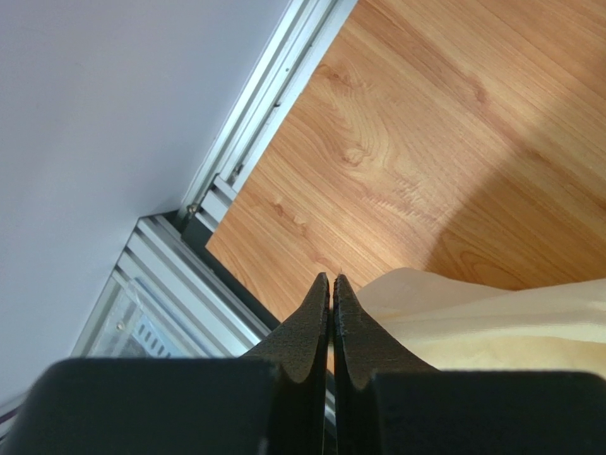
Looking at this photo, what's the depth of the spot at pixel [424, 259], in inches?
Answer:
12.3 in or so.
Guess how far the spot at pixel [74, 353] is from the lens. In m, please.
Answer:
Maybe 0.545 m.
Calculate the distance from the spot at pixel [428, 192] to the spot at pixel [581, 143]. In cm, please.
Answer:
That's roughly 10.4 cm.
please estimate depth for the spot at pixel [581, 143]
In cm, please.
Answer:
The spot at pixel [581, 143] sits about 25.0 cm away.
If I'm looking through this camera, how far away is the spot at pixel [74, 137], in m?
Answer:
Depth: 0.311 m.
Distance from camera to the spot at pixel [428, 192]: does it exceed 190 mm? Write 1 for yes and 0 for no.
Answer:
1
